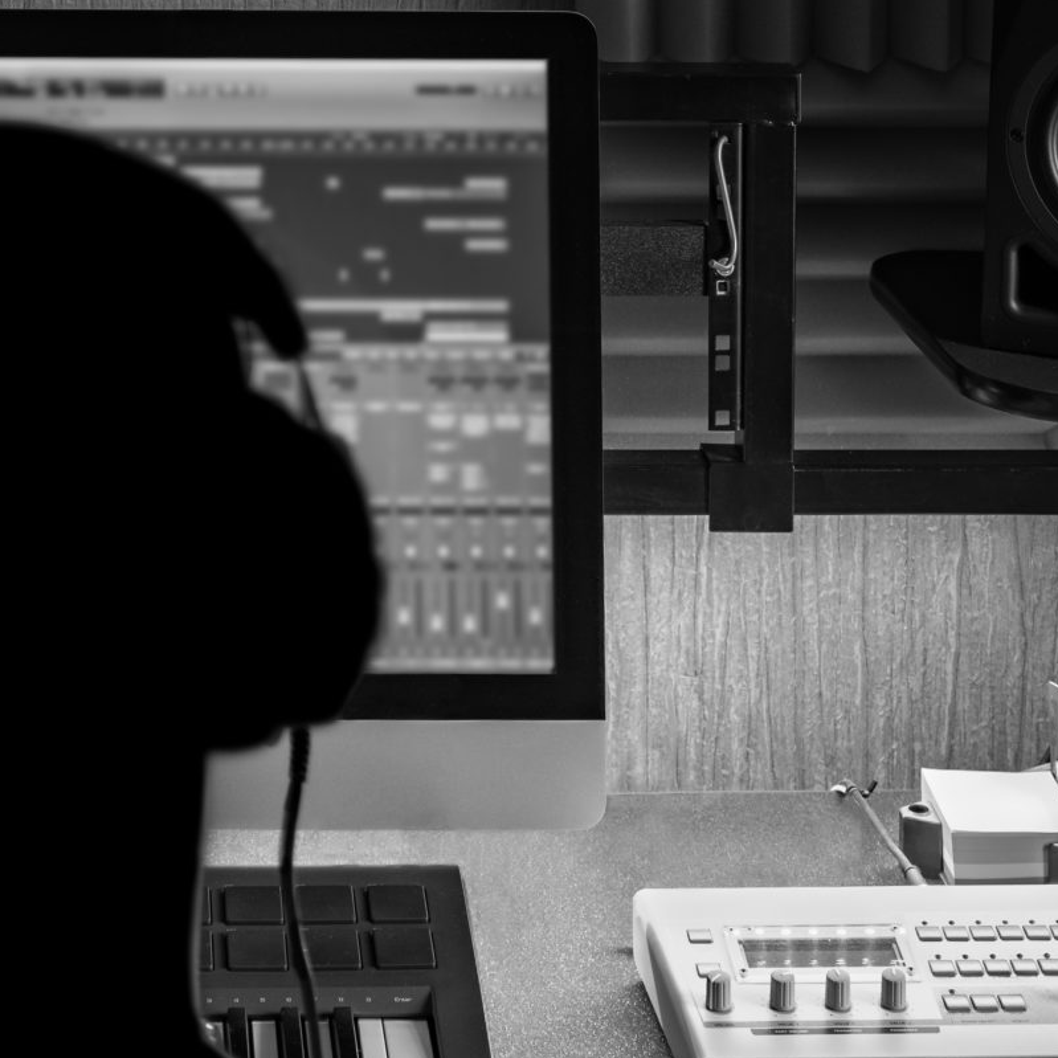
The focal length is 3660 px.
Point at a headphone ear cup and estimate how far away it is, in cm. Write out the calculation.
Pixel: (285, 580)
Edges: (277, 736), (293, 419)
Apparent span = √((293 − 277)² + (736 − 419)²) = 317 px
Actual span ≈ 10.2 cm
Depth = focal length × actual span / apparent span = 3660 × 10.2 / 317 = 117.8 cm
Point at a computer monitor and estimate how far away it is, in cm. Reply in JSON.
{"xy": [221, 101], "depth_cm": 186.5}
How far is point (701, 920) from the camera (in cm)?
201.0
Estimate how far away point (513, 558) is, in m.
1.894
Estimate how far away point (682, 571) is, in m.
2.599
